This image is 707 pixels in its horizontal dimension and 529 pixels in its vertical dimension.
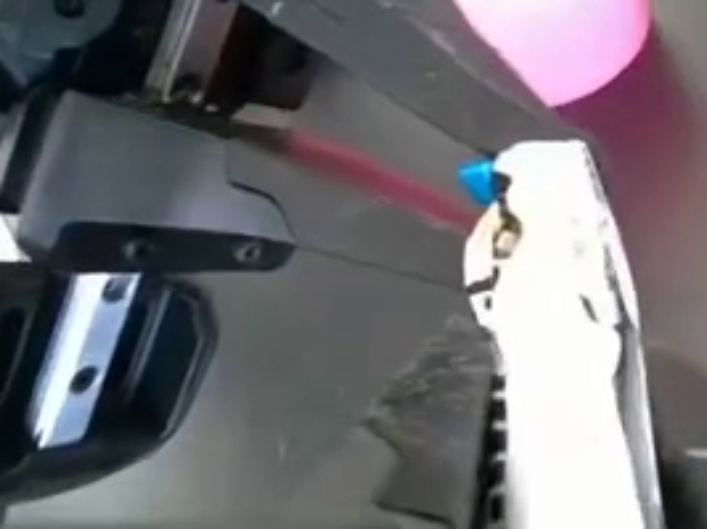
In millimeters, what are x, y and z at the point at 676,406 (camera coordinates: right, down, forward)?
(30, 13, 77)

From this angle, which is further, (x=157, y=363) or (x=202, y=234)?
(x=157, y=363)

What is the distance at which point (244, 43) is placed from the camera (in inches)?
6.20

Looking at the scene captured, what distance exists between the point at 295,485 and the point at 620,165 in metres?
0.211

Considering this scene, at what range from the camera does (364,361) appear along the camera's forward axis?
0.409 m

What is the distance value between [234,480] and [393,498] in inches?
14.02

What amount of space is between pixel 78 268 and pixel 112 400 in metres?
0.049

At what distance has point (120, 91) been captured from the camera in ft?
0.494

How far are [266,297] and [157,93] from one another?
320 mm

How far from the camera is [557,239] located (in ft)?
0.315

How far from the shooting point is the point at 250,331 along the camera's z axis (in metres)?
0.457

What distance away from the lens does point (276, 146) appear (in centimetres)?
13.8

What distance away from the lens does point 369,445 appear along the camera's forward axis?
0.071 meters

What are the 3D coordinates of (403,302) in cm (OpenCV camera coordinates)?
(2.5, 1.8, 41.8)

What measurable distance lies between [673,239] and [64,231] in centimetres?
29.0

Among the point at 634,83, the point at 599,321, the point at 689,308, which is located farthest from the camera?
the point at 634,83

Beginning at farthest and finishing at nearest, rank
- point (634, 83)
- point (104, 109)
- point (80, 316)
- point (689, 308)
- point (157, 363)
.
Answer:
point (634, 83), point (689, 308), point (157, 363), point (80, 316), point (104, 109)

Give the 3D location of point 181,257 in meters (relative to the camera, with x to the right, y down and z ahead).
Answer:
(-0.029, -0.001, 0.153)

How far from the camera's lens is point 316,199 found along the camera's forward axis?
0.132 metres

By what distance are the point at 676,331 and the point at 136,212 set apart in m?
0.260

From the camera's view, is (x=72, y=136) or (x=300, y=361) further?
(x=300, y=361)

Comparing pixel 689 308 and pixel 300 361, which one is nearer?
pixel 689 308

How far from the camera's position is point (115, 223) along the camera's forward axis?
0.141 meters
